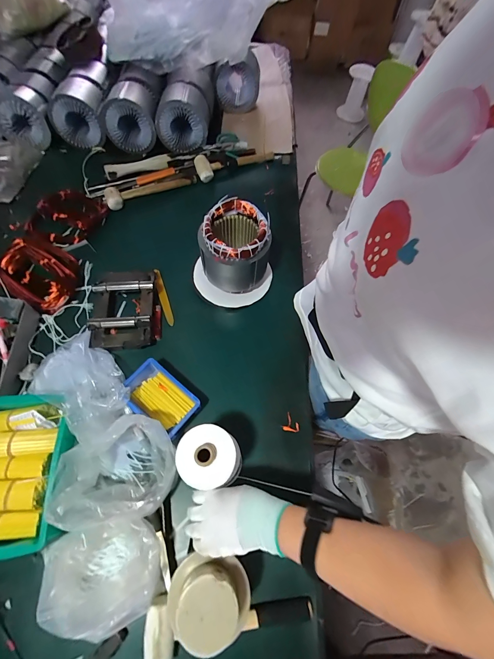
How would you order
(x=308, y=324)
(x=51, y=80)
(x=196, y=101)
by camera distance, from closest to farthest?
(x=308, y=324) → (x=196, y=101) → (x=51, y=80)

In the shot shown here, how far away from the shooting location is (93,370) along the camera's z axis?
1.959 feet

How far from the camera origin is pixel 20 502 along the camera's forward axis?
1.623ft

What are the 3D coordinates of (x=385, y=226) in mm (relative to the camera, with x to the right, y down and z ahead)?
(115, -86, 240)

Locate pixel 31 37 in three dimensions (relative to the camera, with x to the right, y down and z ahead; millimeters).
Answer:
(-862, -1166, 1148)

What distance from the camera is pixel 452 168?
0.623ft

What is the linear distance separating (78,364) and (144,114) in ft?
2.653

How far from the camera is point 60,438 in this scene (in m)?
0.515

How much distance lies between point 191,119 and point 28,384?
34.19 inches

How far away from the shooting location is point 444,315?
176 mm

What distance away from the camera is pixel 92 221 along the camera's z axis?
2.627 feet

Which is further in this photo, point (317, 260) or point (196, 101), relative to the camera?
point (317, 260)

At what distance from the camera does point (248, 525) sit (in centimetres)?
38.6

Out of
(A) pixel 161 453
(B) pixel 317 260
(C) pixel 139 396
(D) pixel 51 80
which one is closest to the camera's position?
(A) pixel 161 453

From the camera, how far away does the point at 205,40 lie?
34.76 inches

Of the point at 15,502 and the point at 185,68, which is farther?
the point at 185,68

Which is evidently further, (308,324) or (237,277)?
(237,277)

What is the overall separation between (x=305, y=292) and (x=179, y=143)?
2.583ft

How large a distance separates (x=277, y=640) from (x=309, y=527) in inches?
10.98

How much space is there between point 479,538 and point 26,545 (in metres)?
0.607

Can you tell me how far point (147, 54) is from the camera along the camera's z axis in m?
0.951

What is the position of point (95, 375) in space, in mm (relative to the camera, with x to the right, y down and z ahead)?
(-312, 94, 591)

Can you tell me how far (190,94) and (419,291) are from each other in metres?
0.982
